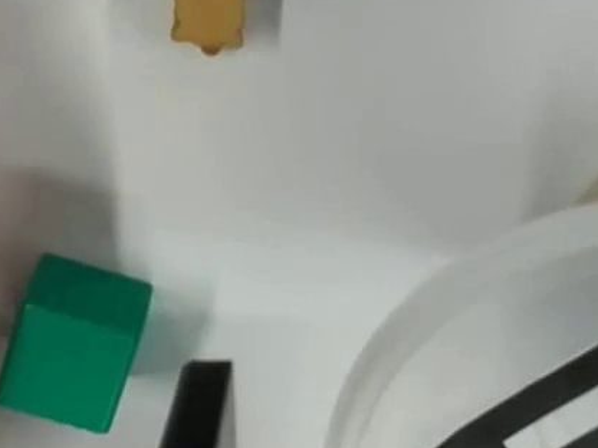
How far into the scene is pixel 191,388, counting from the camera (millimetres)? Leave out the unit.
146

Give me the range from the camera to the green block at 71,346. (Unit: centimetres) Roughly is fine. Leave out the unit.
25

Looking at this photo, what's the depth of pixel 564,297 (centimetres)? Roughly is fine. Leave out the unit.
20

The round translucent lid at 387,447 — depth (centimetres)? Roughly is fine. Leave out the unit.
22

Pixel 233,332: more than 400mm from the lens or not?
No

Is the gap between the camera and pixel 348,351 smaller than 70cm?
Yes

